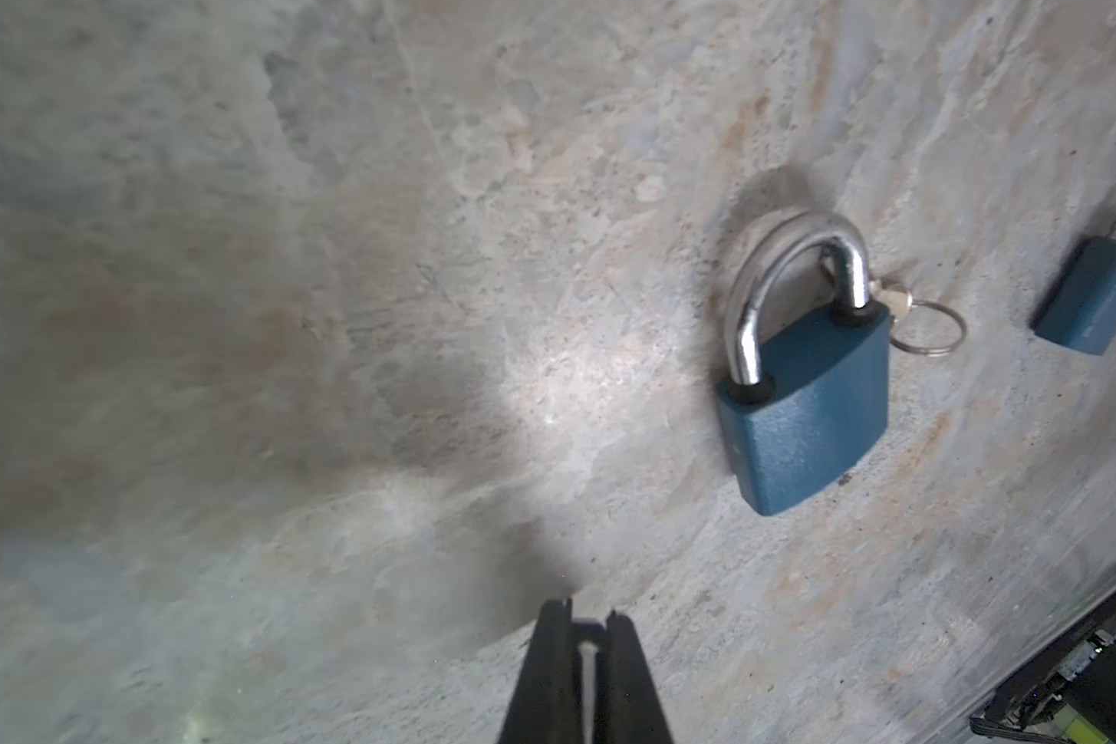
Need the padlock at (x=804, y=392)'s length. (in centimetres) 7.1cm.
